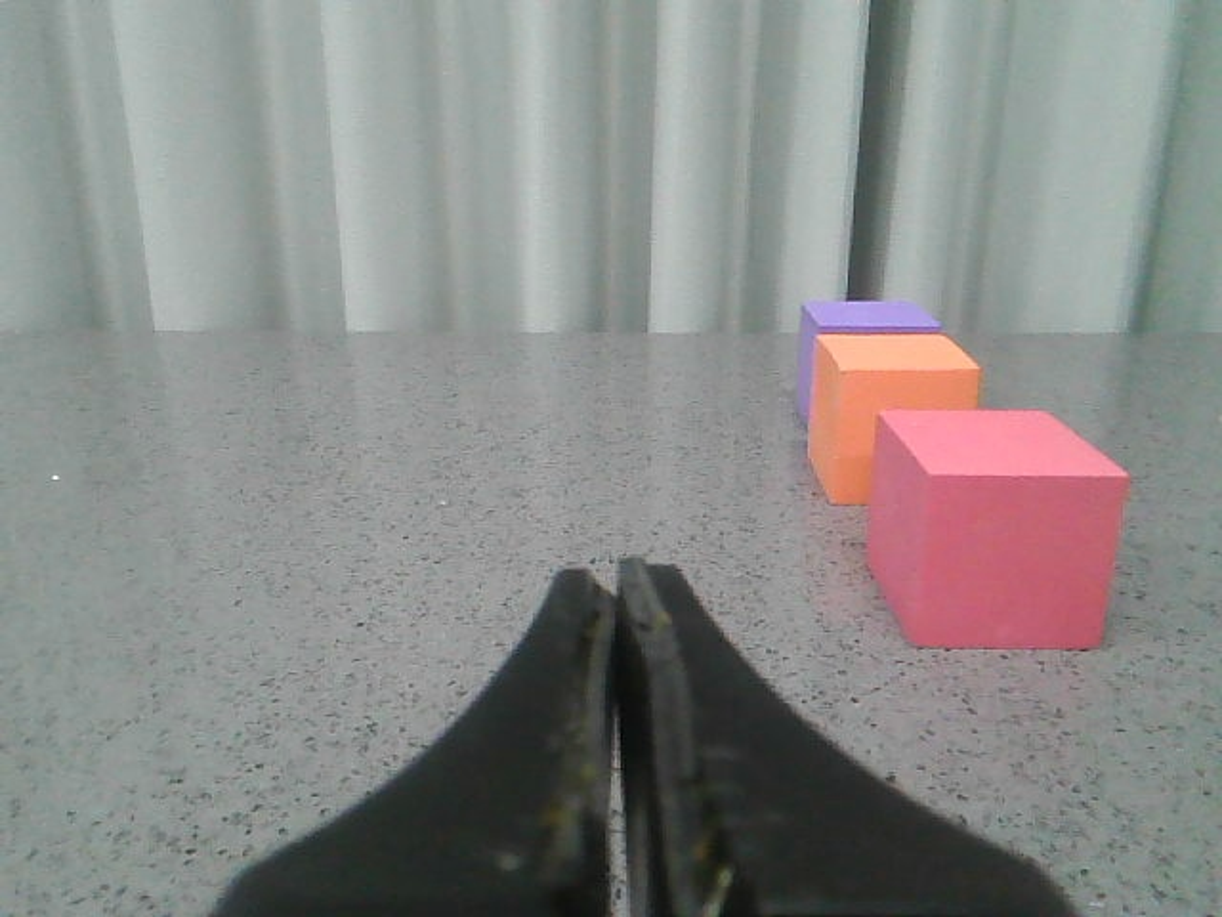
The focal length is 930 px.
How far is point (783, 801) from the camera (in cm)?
6.8
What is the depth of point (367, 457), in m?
0.464
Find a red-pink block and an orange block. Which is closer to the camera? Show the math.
Red-pink block: pixel (995, 505), depth ≈ 28.7 cm
Orange block: pixel (867, 373), depth ≈ 39.1 cm
Depths: 28.7 < 39.1
Closer: red-pink block
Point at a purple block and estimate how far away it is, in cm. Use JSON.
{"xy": [860, 316], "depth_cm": 49.2}
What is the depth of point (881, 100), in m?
0.680
